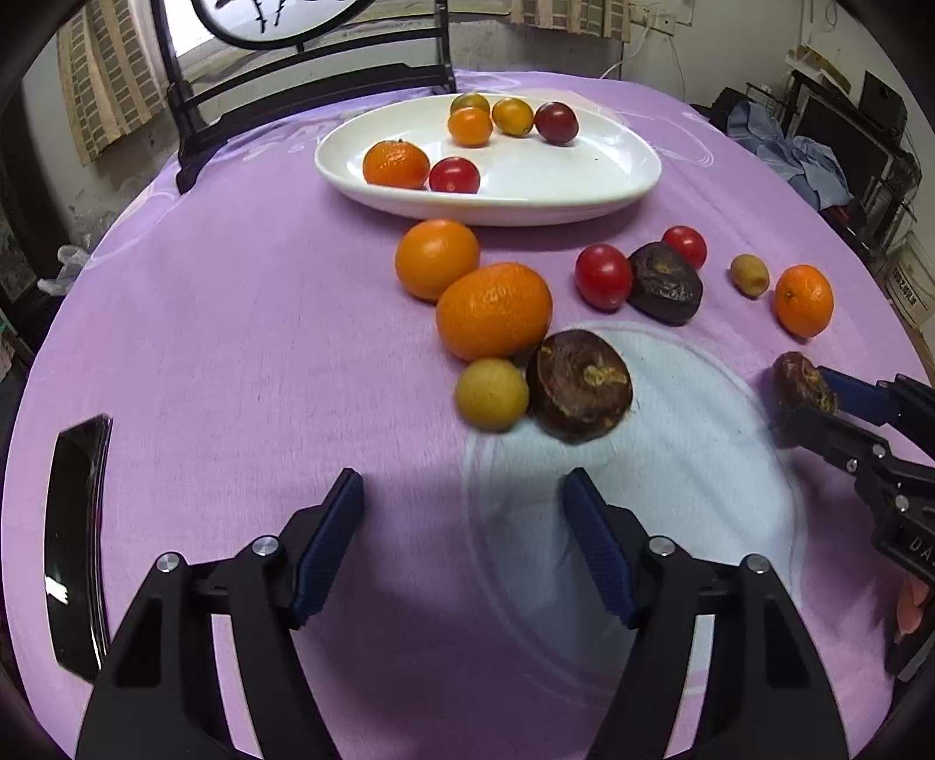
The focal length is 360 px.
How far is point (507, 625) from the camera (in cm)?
9.7
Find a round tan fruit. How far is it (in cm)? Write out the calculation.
Location: (491, 394)
Opposite edges: (465, 421), (517, 369)
Size in pixels = √((517 - 465)² + (421 - 369)²) = 74 px
Actual size ≈ 2.5 cm
Distance from the camera = focal length × actual size / size in pixels = 360 × 2.5 / 74 = 12.2 cm
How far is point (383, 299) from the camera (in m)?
0.167
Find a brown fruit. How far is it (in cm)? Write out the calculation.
Location: (579, 381)
Opposite edges: (560, 333), (595, 437)
Size in pixels = √((595 - 560)² + (437 - 333)²) = 110 px
Actual size ≈ 4.0 cm
Distance from the camera = focal length × actual size / size in pixels = 360 × 4.0 / 110 = 13.1 cm
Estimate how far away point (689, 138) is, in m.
0.296
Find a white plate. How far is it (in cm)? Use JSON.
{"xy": [533, 183], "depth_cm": 21.8}
